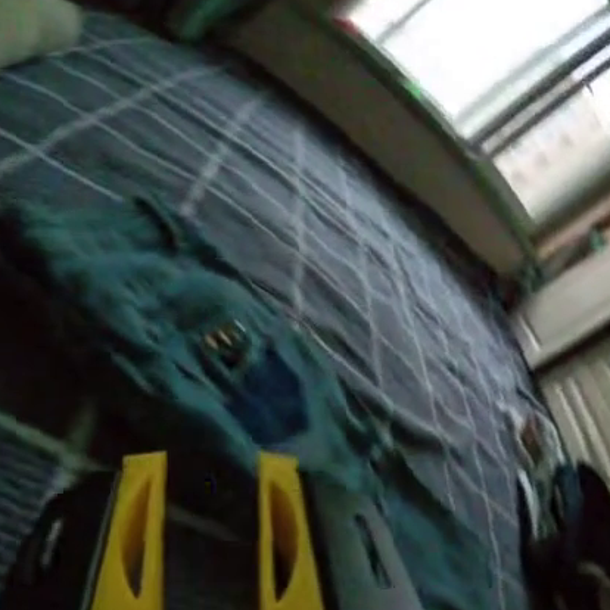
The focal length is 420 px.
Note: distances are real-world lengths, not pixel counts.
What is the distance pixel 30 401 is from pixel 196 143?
634 mm

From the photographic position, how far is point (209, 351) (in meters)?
0.335

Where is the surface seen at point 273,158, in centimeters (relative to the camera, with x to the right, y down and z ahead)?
(-6.4, -36.0, 102.5)

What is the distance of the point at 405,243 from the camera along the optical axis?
1.551 metres

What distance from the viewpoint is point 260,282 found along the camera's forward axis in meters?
0.544

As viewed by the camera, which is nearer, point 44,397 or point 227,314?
point 44,397

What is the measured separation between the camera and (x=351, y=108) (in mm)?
1954

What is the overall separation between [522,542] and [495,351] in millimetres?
1021

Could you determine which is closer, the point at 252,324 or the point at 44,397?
the point at 44,397

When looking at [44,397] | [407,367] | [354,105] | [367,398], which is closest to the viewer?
[44,397]

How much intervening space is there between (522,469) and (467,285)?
4.058 ft

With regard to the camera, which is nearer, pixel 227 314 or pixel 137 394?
pixel 137 394

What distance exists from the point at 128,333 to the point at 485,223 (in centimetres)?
236.6

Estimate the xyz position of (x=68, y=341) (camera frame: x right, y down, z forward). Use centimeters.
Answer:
(-15.1, 1.6, 24.2)

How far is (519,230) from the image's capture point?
2.308 meters

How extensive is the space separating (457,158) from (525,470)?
1.568 metres

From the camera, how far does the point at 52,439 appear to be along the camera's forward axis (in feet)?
0.693

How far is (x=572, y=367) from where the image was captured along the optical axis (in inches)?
72.25

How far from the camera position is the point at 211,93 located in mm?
1115

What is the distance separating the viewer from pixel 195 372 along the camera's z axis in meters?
0.308

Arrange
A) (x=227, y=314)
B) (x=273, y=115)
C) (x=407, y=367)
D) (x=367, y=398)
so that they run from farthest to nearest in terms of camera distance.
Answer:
1. (x=273, y=115)
2. (x=407, y=367)
3. (x=367, y=398)
4. (x=227, y=314)

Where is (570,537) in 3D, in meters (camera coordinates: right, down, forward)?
(0.614, 0.433, 0.731)

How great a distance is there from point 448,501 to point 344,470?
0.320 meters
